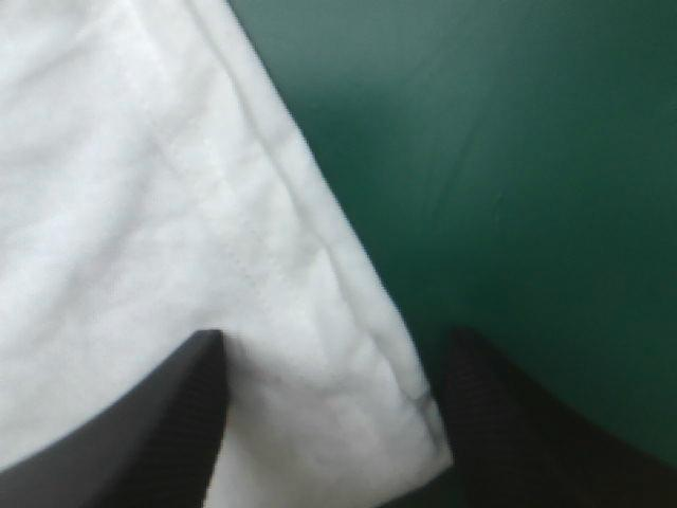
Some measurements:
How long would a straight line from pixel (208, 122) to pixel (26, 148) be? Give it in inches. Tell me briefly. Roughly 1.5 in.
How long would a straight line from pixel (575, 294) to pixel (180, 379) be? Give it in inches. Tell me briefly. Roughly 3.2 in.
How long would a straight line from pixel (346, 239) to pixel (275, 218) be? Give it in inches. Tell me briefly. Roughly 0.6 in.
